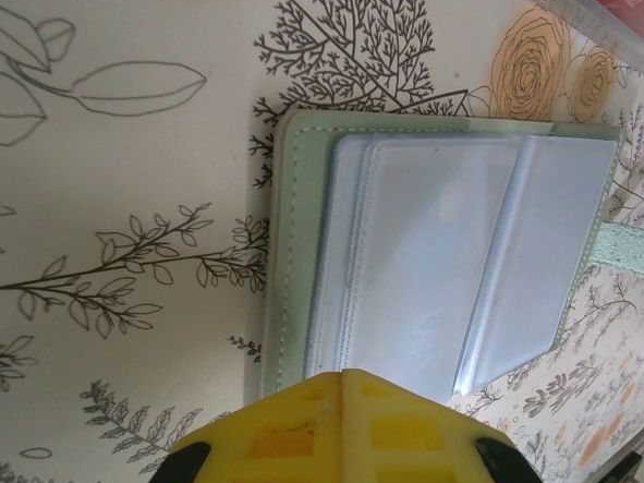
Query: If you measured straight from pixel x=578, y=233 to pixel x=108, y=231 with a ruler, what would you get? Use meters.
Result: Roughly 0.167 metres.
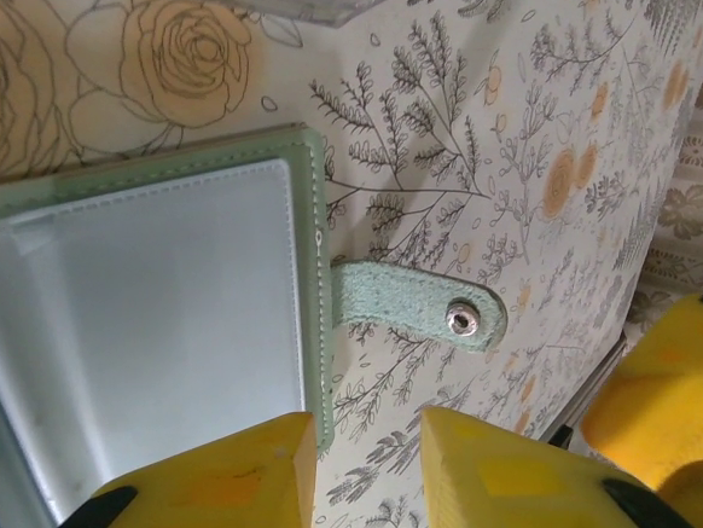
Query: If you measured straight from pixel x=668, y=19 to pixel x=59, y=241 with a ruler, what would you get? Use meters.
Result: Roughly 0.391 metres.
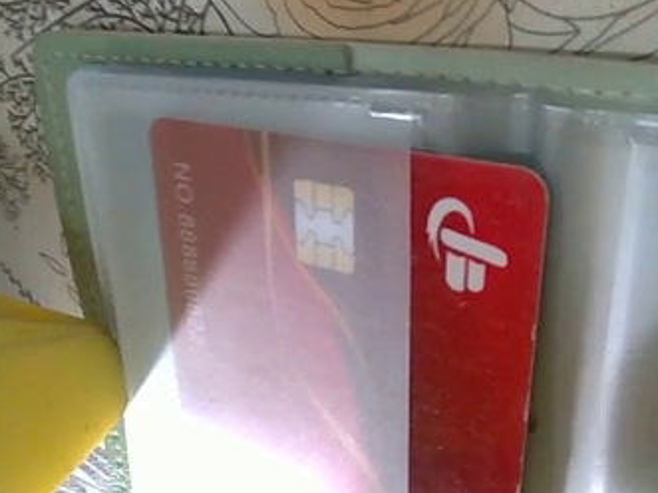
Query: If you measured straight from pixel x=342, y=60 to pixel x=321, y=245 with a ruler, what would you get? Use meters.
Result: Roughly 0.023 metres.
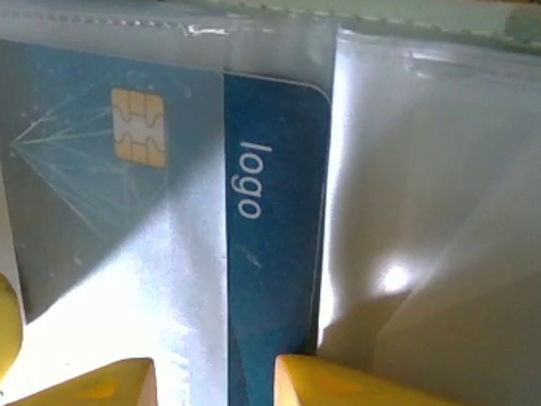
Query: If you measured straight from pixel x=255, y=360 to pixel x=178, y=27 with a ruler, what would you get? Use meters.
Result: Roughly 0.053 metres.
